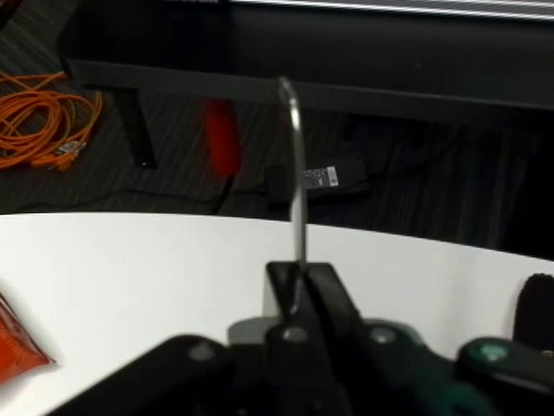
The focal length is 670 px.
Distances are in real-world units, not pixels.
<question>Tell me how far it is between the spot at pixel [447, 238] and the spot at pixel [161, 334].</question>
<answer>3.2 feet</answer>
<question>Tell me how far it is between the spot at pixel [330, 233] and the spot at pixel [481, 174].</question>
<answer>3.4 feet</answer>
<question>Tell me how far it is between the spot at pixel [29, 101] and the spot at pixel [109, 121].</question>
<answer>0.8 feet</answer>
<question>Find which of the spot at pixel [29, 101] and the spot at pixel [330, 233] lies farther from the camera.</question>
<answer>the spot at pixel [29, 101]</answer>
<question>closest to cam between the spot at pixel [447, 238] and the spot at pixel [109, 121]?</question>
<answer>the spot at pixel [447, 238]</answer>
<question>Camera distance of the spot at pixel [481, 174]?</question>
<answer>4.4 feet</answer>
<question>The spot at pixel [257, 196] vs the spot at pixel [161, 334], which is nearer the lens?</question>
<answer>the spot at pixel [161, 334]</answer>
